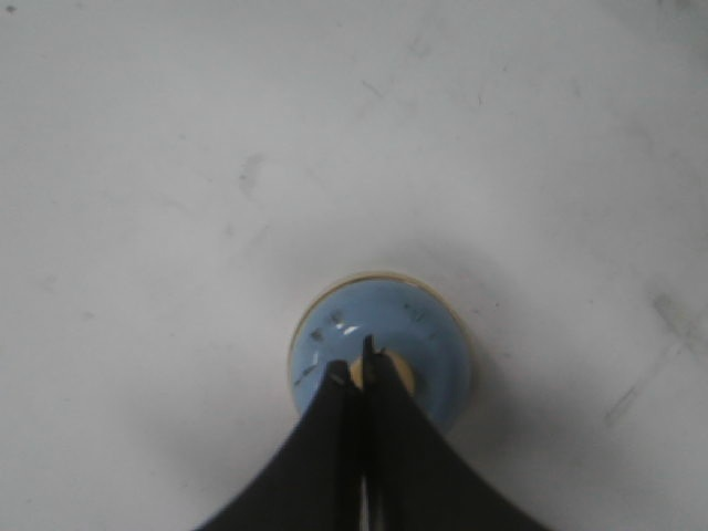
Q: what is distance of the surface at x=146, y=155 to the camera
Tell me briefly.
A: Approximately 20.3 cm.
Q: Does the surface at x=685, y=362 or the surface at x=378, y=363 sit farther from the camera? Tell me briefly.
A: It would be the surface at x=685, y=362.
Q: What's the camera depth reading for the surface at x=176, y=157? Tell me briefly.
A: 20.2 cm from the camera.
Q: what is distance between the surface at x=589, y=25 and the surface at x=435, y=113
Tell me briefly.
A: About 6.5 cm, straight-line.
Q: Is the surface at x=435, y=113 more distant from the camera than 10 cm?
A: Yes
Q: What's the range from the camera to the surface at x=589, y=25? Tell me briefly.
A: Roughly 20.2 cm.
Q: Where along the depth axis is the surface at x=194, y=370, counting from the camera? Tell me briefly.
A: 19.9 cm from the camera.
